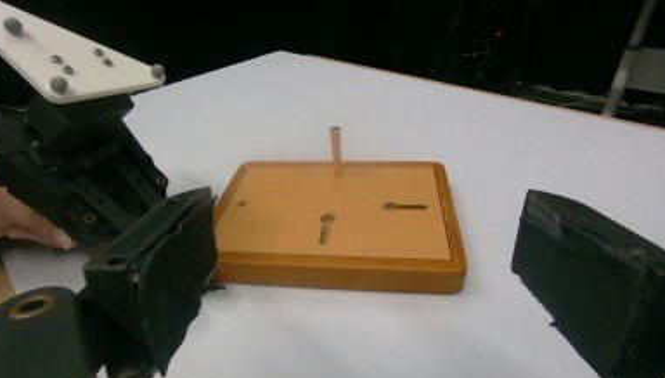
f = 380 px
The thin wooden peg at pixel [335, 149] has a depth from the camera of 303 mm.
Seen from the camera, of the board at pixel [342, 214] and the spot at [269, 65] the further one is the spot at [269, 65].
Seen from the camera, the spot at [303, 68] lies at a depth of 624 mm.
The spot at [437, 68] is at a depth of 1633 mm.
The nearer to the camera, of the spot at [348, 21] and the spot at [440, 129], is the spot at [440, 129].
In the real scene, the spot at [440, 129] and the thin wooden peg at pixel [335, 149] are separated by 159 mm, point to point.
